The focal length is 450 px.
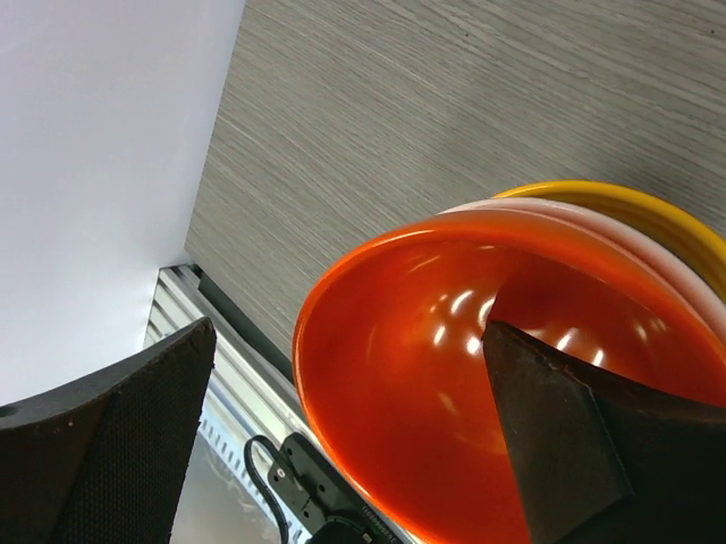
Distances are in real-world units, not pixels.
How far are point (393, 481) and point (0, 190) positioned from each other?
1.062 feet

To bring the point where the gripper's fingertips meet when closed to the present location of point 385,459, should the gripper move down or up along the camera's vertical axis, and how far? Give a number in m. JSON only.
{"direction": "down", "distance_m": 0.044}

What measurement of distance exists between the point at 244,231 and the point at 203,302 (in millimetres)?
117

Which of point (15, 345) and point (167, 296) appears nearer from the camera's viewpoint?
point (15, 345)

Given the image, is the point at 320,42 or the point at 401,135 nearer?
the point at 401,135

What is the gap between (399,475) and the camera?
14.9 cm

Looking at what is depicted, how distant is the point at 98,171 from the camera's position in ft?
1.110

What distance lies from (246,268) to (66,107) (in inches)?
6.51

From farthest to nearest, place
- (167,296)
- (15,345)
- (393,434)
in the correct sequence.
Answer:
(167,296), (15,345), (393,434)

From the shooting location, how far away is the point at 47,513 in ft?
0.222

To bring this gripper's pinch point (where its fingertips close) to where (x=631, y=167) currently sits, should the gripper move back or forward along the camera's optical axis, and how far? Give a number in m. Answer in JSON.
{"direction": "forward", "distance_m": 0.047}

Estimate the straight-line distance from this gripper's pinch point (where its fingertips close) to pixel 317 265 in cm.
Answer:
17.5

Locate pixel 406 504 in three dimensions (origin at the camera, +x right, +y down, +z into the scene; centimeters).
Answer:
(1.4, 7.5, 14.4)

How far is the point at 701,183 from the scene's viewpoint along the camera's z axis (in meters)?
0.183

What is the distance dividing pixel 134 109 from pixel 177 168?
0.212 feet

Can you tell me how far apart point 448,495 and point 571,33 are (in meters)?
0.201

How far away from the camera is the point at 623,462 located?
0.248 ft

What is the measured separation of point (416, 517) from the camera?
142mm

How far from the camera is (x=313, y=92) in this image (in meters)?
0.292

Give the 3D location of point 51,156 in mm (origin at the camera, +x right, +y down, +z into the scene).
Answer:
(-219, -82, 308)

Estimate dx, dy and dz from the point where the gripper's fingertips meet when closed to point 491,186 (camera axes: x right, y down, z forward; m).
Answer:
(0.071, -0.065, 0.085)

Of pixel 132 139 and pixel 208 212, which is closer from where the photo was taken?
pixel 132 139

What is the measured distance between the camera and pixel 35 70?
271mm

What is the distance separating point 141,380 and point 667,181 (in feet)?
0.694

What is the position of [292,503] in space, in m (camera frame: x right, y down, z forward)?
(-0.063, 0.201, 0.388)

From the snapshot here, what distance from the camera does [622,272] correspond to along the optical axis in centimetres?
8.7

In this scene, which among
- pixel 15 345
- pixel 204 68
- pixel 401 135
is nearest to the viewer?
pixel 401 135
